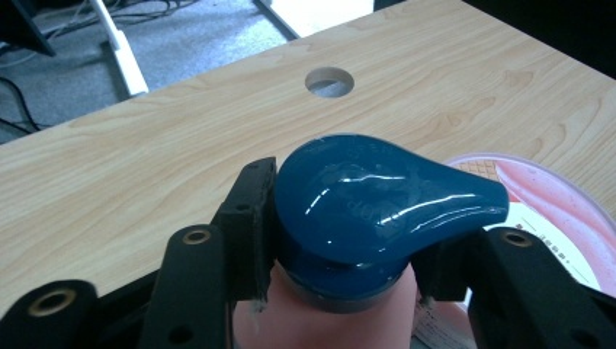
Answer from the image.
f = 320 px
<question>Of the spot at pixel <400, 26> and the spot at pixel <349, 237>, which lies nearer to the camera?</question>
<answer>The spot at pixel <349, 237></answer>
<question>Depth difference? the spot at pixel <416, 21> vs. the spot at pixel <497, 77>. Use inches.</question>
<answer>2.5 in</answer>
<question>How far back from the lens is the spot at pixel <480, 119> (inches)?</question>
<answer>11.4 in</answer>
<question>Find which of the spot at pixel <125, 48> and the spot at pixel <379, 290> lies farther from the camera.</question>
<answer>The spot at pixel <125, 48></answer>
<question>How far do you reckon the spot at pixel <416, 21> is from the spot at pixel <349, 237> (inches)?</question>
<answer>15.7 in</answer>
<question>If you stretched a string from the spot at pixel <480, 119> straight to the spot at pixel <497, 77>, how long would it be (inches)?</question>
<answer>2.9 in</answer>
